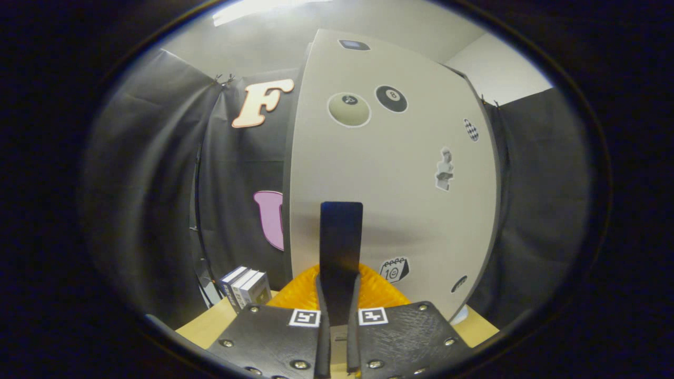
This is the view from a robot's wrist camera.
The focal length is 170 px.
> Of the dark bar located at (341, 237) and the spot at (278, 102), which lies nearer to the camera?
Comparing the dark bar located at (341, 237) with the spot at (278, 102), the nearer to the camera is the dark bar located at (341, 237).
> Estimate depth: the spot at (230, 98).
In this image, the depth of the spot at (230, 98) is roughly 60.8 cm.
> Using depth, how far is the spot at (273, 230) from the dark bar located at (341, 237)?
The distance from the spot at (273, 230) to the dark bar located at (341, 237) is 59.5 cm.
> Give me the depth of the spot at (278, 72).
The camera is separated from the spot at (278, 72) by 61.0 cm.
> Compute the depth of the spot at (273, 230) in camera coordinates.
The spot at (273, 230) appears at a camera distance of 63.6 cm.
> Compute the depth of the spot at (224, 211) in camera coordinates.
From the viewpoint of this photo, the spot at (224, 211) is 62.1 cm away.
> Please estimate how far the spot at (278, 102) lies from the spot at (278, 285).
The spot at (278, 102) and the spot at (278, 285) sit about 93.3 cm from each other.
